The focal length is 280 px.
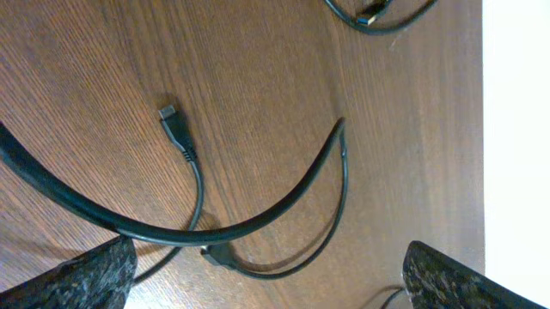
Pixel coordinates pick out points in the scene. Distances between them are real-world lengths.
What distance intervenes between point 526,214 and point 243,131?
0.505 m

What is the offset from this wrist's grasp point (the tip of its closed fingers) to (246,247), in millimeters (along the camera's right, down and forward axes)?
(-28, 56, 175)

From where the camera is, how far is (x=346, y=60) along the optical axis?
0.279 metres

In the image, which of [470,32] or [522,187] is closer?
[470,32]

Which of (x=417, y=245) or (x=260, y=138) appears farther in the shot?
(x=260, y=138)

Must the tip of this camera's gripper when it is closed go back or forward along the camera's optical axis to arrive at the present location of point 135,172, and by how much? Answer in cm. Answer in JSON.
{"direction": "forward", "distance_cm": 11.1}

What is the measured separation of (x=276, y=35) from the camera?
0.236 meters

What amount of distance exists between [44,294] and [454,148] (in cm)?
47.4

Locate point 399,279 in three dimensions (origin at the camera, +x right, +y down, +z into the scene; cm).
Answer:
(18.7, 18.8, 41.9)

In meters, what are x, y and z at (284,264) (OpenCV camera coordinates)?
(0.009, 0.118, 0.299)

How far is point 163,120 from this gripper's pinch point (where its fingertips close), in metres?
0.147

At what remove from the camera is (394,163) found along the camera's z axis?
35.0 centimetres

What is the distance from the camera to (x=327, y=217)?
1.035ft

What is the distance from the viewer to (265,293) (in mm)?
296

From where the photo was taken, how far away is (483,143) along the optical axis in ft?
1.479

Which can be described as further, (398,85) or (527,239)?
(527,239)

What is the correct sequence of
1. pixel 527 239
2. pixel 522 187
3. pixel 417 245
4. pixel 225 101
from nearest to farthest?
pixel 417 245 < pixel 225 101 < pixel 522 187 < pixel 527 239

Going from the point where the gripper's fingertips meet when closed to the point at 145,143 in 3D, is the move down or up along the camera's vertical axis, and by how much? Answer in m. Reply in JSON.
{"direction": "up", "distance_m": 0.042}

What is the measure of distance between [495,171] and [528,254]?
17.2cm

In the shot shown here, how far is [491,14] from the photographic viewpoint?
35.8 centimetres

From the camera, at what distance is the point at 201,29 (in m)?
0.206

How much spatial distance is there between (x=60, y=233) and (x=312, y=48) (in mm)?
247

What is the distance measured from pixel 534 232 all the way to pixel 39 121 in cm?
66.5

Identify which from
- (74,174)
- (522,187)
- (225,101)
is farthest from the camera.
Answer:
(522,187)

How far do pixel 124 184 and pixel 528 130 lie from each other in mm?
509

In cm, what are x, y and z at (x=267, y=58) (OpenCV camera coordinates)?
(-0.7, -8.2, 23.7)

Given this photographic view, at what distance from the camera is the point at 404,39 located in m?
0.311
